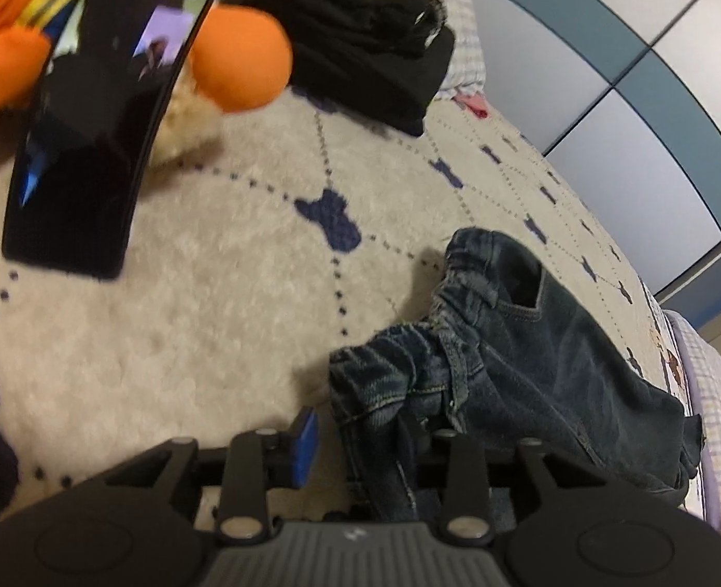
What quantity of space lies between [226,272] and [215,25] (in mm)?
145

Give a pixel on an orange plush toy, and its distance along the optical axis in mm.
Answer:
(239, 56), 178 mm

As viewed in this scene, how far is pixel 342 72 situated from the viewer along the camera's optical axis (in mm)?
395

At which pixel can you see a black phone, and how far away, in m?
(94, 128), 0.138 m

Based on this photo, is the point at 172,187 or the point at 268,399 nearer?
the point at 268,399

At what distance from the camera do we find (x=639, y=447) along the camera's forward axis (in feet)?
1.03

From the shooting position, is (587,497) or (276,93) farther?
(276,93)

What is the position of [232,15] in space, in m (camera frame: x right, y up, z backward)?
(-0.072, 0.162, -0.173)

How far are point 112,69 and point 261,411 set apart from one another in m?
0.18

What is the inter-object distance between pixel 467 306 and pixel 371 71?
29.4cm

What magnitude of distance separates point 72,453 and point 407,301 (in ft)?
0.79

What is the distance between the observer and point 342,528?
58 mm

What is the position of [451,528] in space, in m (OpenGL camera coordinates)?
(0.016, -0.040, -0.057)

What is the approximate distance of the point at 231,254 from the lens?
223mm

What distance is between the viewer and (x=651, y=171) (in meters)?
1.31

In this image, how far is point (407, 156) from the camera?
47.0 centimetres

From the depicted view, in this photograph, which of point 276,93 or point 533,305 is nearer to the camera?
point 276,93

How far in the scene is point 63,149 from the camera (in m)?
0.13

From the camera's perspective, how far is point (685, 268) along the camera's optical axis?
136.9 cm

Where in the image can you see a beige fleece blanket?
[203,269]
